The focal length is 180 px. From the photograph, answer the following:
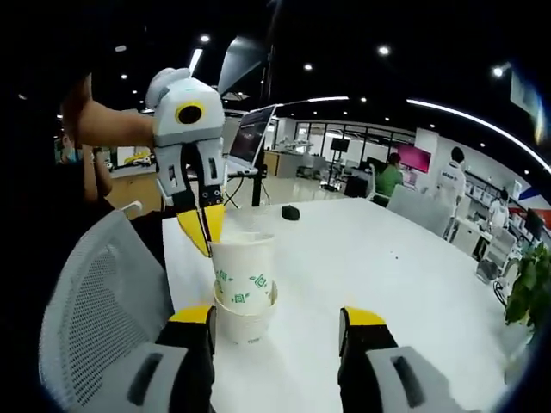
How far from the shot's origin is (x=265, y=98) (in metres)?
0.634

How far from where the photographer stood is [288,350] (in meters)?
0.218

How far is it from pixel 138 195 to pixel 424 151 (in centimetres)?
386.4

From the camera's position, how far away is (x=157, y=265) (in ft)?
1.019

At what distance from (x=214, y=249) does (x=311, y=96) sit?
5225 mm

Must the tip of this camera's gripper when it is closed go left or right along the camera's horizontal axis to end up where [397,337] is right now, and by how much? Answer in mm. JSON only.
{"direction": "right", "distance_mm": 213}

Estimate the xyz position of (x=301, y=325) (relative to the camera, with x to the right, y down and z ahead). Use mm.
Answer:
(42, 171, 263)

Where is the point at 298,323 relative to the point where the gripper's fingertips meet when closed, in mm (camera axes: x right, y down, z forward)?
(25, 113, 138)

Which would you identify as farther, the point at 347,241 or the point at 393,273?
the point at 347,241

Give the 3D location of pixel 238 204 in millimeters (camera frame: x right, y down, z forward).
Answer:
(-586, -280, 2812)

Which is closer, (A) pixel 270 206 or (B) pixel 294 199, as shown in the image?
(A) pixel 270 206

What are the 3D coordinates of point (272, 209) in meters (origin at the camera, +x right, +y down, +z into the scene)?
(-0.015, -0.050, 0.724)

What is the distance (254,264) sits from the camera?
161 mm

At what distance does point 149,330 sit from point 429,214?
1.292 metres

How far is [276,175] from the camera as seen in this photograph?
494.0 cm

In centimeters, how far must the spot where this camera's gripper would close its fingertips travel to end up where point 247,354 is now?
16.0

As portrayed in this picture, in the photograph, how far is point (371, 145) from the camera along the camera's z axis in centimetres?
480.5

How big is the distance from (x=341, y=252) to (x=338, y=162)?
5.013 m

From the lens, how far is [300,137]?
5645 millimetres

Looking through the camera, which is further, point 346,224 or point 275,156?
point 275,156

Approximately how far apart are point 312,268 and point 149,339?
0.364 meters

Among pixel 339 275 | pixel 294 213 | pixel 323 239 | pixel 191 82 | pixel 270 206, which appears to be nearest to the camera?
pixel 191 82

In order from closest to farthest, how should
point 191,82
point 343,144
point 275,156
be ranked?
point 191,82, point 343,144, point 275,156

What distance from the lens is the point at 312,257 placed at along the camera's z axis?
1.481 feet

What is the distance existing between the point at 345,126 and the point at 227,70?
222.74 inches

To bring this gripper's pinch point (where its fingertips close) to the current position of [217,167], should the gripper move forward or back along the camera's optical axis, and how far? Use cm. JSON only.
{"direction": "forward", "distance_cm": 5.8}

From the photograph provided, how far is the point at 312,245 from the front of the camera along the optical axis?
50.6 cm
